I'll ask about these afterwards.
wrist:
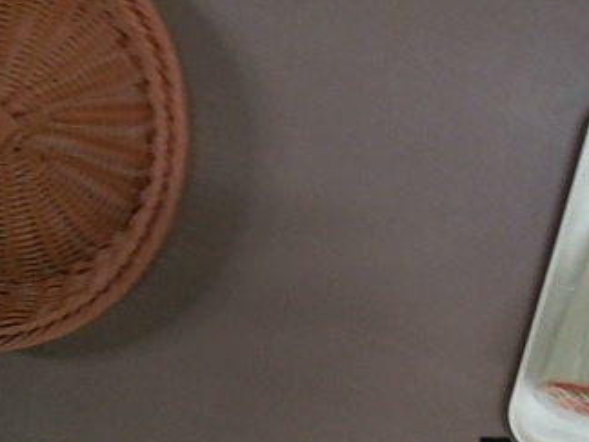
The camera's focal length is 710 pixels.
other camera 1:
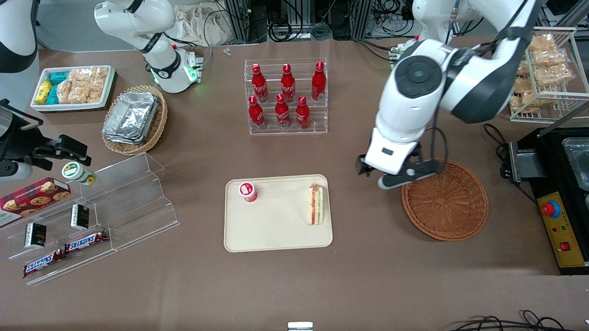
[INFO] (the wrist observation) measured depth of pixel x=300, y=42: 48.8 cm
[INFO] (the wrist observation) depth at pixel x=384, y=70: 48.1 cm
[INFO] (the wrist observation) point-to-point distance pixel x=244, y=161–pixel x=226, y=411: 18.4 cm
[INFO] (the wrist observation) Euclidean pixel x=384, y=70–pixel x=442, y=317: 17.9 cm
